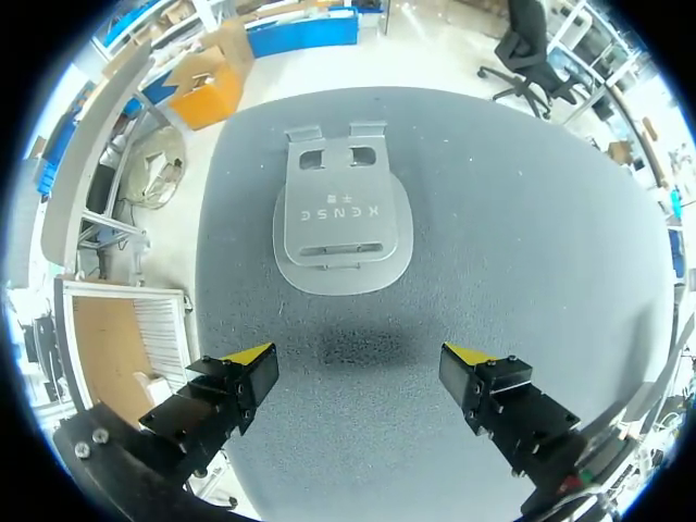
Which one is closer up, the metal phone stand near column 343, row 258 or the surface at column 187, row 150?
metal phone stand near column 343, row 258

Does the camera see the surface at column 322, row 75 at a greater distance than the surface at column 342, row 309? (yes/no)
yes

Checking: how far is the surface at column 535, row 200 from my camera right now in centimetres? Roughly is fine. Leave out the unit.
14

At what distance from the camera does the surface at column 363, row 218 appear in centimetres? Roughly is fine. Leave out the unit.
12

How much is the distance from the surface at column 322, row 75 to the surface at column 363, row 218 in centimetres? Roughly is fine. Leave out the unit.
150

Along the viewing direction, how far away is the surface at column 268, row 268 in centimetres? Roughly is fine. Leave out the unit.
14

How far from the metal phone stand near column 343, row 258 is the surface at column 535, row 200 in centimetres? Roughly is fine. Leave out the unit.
17

